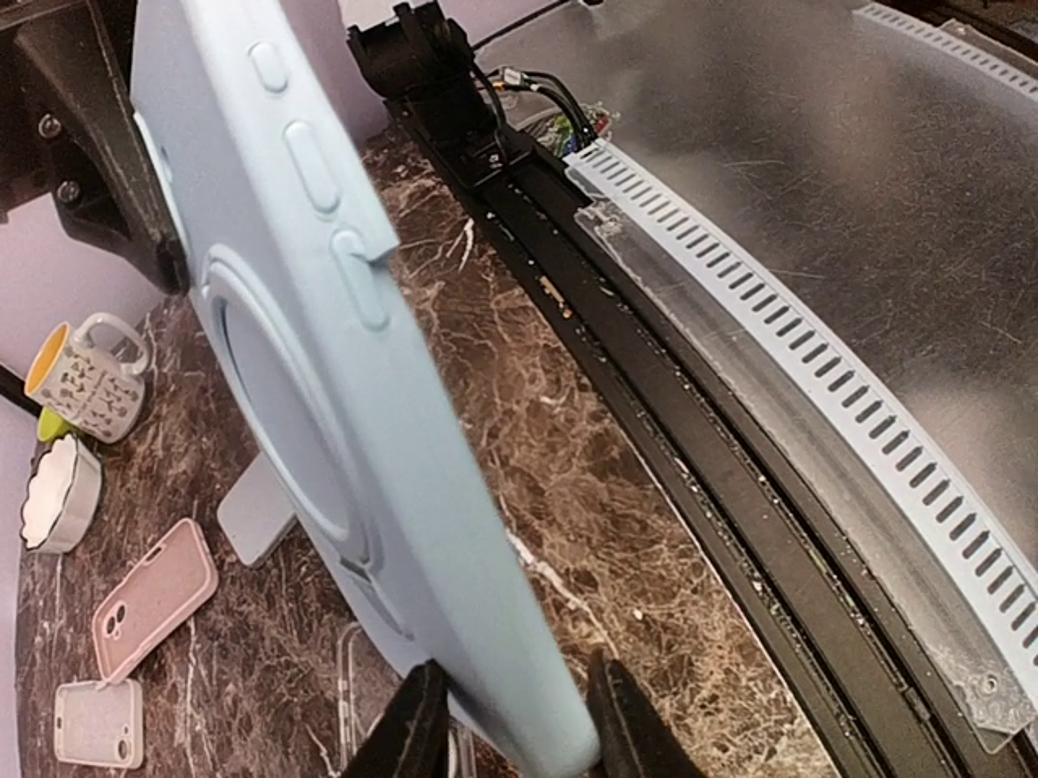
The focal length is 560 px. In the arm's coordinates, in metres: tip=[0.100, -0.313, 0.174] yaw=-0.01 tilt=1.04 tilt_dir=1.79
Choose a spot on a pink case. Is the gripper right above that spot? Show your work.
Pink case: pixel (171, 582)
Spot straight below the gripper: (519, 685)
Error right in the picture: about -0.347 m
Error up in the picture: about 0.068 m
Picture right, in the arm's axes = (cos(yaw), sin(yaw)) = (cos(-0.01), sin(-0.01)) = (1.000, -0.010)
Picture up, in the arm's axes = (-sin(yaw), cos(yaw)) = (0.010, 1.000)
Move = error right * picture right + error up * picture up = -0.347 * (1.000, -0.010) + 0.068 * (0.010, 1.000) = (-0.346, 0.071) m
Target = tip + move = (0.100, -0.313) + (-0.346, 0.071) = (-0.246, -0.242) m
Length of the move = sqrt((-0.346)^2 + 0.071^2) = 0.353 m
Lined up (within 0.02 m)? 0.353 >= 0.02, so no
